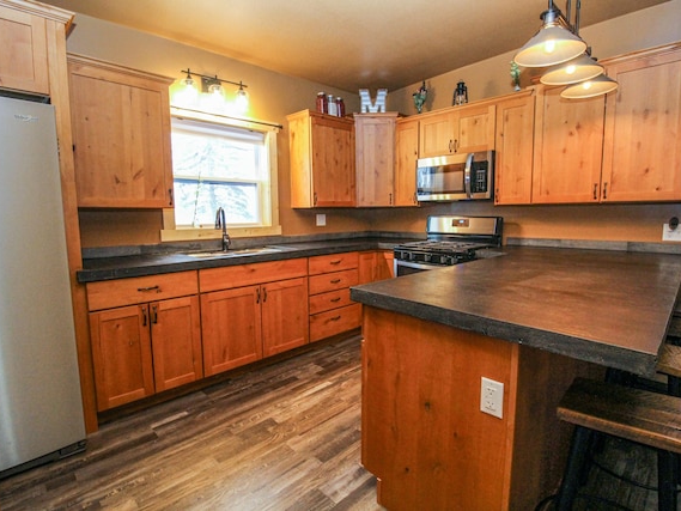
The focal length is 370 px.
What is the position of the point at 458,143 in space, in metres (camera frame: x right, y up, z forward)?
(1.11, 1.05, 3.39)

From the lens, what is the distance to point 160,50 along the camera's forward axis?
2.93 meters

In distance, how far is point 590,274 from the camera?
177cm

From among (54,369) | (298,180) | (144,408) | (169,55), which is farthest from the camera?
(298,180)

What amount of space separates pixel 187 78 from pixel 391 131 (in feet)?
6.56

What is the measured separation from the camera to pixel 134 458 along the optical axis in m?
1.90

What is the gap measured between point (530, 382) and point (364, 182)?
3.10 m

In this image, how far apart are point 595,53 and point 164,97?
3302 millimetres

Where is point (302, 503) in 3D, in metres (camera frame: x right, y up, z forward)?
(-0.16, -1.07, 1.58)

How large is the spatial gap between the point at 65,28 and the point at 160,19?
0.87m

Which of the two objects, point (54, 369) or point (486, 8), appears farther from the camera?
point (486, 8)

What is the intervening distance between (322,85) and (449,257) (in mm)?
2438

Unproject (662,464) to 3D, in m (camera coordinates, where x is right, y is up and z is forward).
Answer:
(0.96, -0.62, 1.07)

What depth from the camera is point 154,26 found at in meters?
2.76

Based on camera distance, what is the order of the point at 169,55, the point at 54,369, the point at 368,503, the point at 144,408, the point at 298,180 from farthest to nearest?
1. the point at 298,180
2. the point at 169,55
3. the point at 144,408
4. the point at 54,369
5. the point at 368,503

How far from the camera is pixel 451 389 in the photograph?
4.08 ft

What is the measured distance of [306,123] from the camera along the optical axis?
3.59 meters

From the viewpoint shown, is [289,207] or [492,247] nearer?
[492,247]

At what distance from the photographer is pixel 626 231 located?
9.03 feet

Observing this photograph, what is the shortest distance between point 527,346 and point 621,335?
0.76 feet

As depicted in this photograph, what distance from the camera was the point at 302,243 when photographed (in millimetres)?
3883

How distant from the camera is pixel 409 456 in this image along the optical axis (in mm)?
1408

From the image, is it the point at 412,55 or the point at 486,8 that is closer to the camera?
the point at 486,8
